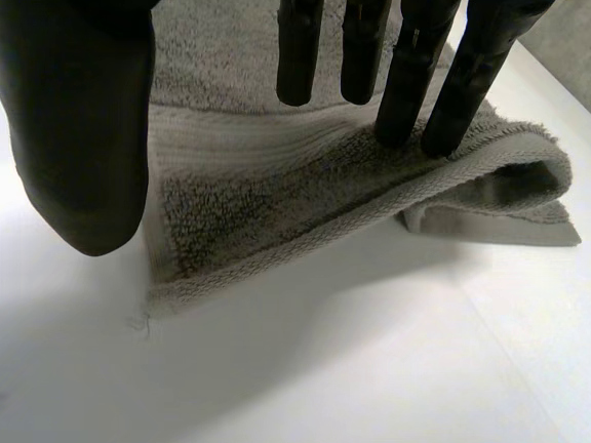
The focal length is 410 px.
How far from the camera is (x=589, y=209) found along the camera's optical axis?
1.118 feet

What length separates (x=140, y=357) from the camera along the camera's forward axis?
4.69 inches

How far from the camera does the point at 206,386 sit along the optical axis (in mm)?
123

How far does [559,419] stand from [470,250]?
84mm

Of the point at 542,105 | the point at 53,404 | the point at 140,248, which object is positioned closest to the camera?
the point at 53,404

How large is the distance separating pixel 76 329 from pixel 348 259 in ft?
0.343

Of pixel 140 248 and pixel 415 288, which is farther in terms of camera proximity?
pixel 415 288

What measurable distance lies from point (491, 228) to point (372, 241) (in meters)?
0.094

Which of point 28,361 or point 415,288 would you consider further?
point 415,288

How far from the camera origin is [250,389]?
0.420 ft

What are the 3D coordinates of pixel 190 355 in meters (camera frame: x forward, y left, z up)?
(0.125, 0.032, -0.041)

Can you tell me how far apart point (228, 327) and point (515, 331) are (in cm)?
14.4

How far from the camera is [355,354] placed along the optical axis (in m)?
0.150

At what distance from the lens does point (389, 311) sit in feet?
0.552

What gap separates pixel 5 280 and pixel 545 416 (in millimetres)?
211

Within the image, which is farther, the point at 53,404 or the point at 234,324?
the point at 234,324

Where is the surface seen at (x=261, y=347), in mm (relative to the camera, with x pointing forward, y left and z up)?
(136, 11, -42)

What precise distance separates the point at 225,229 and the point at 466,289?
0.124 meters

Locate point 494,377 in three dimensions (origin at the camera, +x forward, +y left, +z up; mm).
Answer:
(174, -85, -67)

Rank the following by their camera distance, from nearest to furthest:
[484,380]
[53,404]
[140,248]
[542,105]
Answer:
[53,404] < [140,248] < [484,380] < [542,105]

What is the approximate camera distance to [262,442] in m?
0.122

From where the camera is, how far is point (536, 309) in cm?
21.5

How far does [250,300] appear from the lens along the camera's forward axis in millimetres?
143
